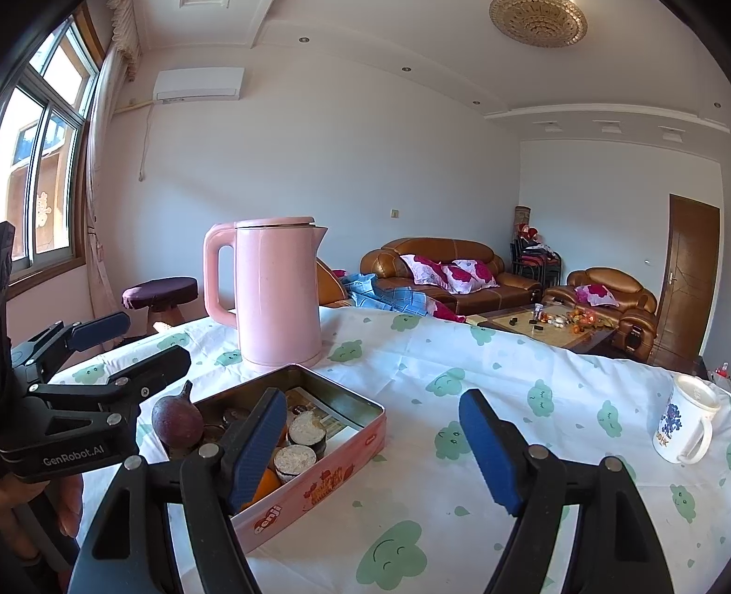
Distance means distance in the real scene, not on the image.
est. distance the spot at pixel (168, 289) to the spot at pixel (253, 270): 172 cm
the spot at pixel (443, 247) camera depth: 311 cm
camera range to the spot at pixel (168, 289): 163 cm
camera depth of the spot at pixel (179, 123): 173 cm
the spot at pixel (147, 213) distance to camera: 179 cm
the spot at pixel (253, 270) depth: 39 cm
measured depth of the spot at pixel (431, 278): 249 cm
distance from camera to the spot at pixel (396, 80): 262 cm
